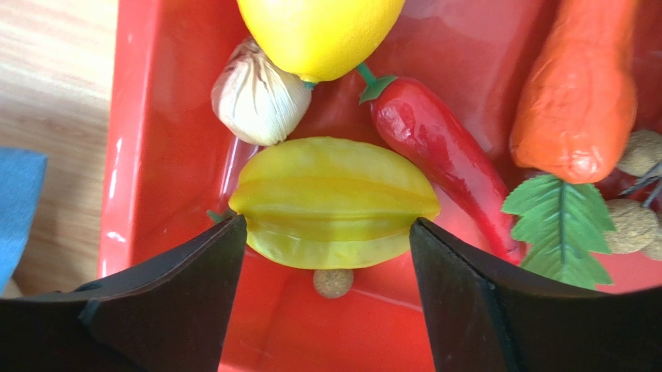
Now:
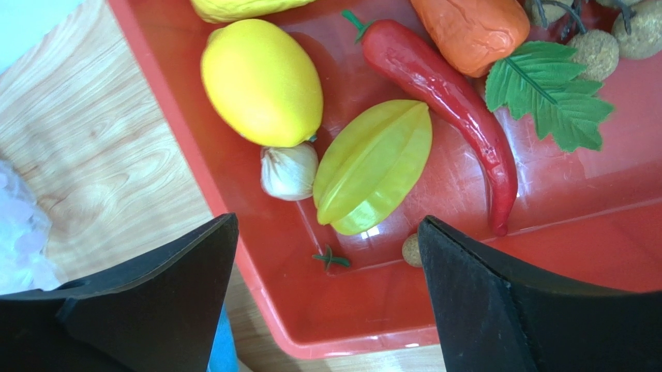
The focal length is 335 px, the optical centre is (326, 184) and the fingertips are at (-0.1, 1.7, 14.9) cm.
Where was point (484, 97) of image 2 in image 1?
[510, 192]
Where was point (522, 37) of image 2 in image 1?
[598, 176]
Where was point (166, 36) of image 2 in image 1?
out of view
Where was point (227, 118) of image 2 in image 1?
out of view
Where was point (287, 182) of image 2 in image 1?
[262, 115]
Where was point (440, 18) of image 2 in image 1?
[562, 88]
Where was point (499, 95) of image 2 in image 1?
[522, 205]
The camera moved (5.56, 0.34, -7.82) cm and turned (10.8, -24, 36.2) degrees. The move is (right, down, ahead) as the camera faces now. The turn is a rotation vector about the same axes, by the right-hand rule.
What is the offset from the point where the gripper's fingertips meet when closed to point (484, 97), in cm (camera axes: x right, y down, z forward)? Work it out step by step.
In image 1: (510, 192)
Lens distortion: small
Corrected for the turn = (510, 192) rotated by (-10.8, 24, -36.2) degrees = (722, 58)
Parallax in x = 722 - 484 = 238 px
Pixels from centre = 722 - 326 = 396 px
Depth = (focal length × move right - pixels from centre × move ahead) / parallax = (335 × 5.56 - 396 × (-7.82)) / 238 = (1862.6 - (-3096.72)) / 238 = 4959.32 / 238 = 20.8 cm
Right of the camera = (x - centre x) × depth / focal length = (484 - 326) × 20.8 / 335 = 9.8 cm
Down from the camera = (y - centre y) × depth / focal length = (97 - 184) × 20.8 / 335 = -5.4 cm
From the fingertips = (right, down, depth) - fingertips = (9.8, -5.4, 20.8) - (-0.1, 1.7, 14.9) = (9.9, -7.1, 5.9) cm
If I closed now, would that point be between the fingertips? no
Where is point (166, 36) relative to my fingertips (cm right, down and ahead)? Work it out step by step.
In image 1: out of view, so can't triangulate
Depth by eye ≈ 20.4 cm
Right of the camera ≈ -9.9 cm
Down from the camera ≈ -9.2 cm
From the fingertips = (right, down, depth) - fingertips = (-9.9, -9.2, 20.4) - (-0.1, 1.7, 14.9) = (-9.8, -10.9, 5.5) cm
If I closed now, would that point be between the fingertips? no
